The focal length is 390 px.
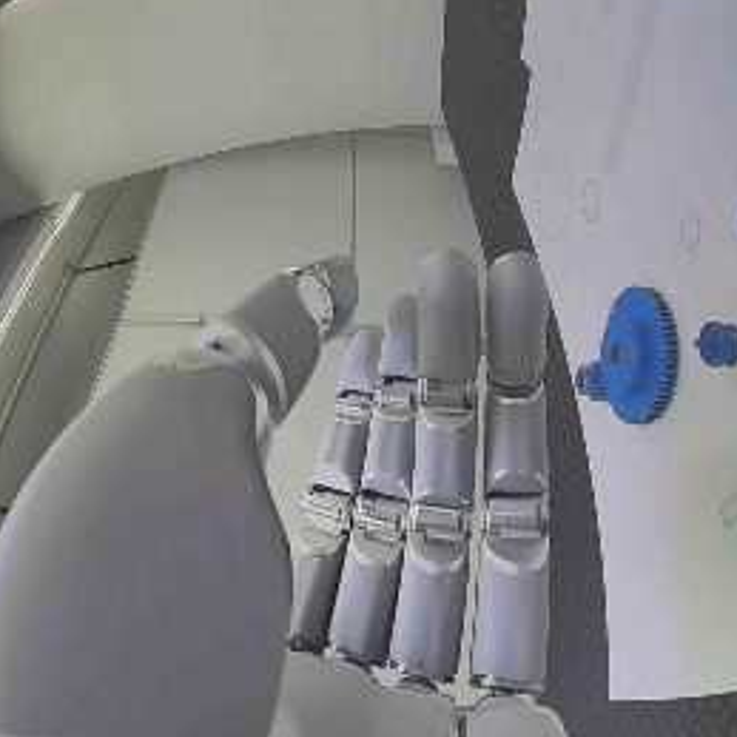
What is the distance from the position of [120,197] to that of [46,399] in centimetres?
98.8

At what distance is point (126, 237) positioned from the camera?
5.156ft

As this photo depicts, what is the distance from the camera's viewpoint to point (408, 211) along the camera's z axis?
138.7 centimetres

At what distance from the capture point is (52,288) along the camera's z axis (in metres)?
1.44

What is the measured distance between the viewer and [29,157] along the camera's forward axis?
1.08m

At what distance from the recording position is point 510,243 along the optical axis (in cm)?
44.5

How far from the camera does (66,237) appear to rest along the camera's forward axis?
1.51 meters

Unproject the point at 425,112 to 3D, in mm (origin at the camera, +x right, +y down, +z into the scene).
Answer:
(234, -724, 1314)

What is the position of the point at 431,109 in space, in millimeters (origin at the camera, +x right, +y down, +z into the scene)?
(254, -730, 1308)

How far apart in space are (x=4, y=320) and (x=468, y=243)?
1.86 metres

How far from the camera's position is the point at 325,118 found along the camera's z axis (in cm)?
129.4

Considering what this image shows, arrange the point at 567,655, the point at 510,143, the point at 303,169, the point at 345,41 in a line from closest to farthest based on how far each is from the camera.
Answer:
the point at 567,655 < the point at 510,143 < the point at 345,41 < the point at 303,169

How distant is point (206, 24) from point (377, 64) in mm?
540

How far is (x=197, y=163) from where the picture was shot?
1.50m

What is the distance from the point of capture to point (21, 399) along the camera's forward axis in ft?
4.00

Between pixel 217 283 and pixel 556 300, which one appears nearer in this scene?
pixel 556 300

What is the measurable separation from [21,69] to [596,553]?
171.8 centimetres

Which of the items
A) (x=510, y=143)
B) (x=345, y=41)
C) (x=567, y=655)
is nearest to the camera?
(x=567, y=655)

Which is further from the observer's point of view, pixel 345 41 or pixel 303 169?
pixel 303 169

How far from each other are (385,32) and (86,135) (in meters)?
1.10

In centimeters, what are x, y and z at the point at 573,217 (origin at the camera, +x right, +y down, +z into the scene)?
(16.5, -9.5, 28.9)

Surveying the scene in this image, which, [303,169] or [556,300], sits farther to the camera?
[303,169]

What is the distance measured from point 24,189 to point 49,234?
0.23 m
